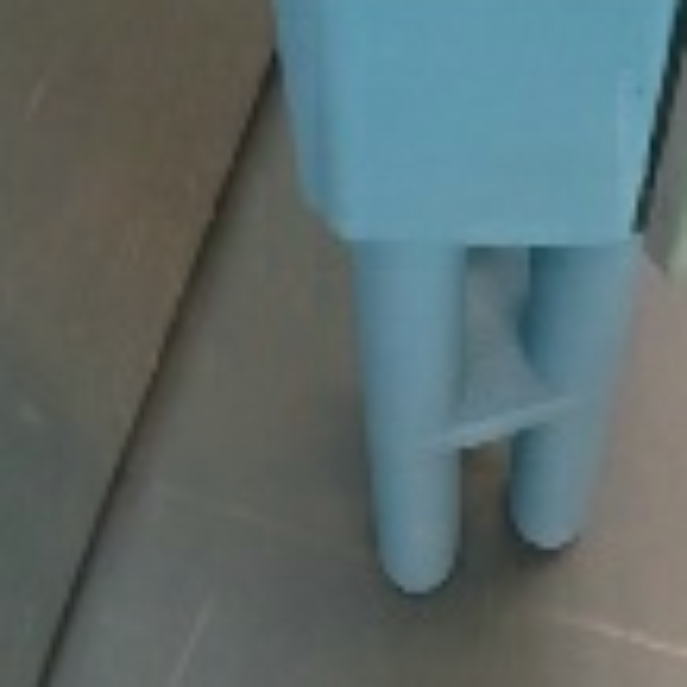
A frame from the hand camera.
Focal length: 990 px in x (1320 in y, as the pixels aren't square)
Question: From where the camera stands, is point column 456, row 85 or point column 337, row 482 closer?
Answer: point column 456, row 85

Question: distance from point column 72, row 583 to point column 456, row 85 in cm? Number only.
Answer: 14.0

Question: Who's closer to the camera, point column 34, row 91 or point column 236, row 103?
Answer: point column 34, row 91

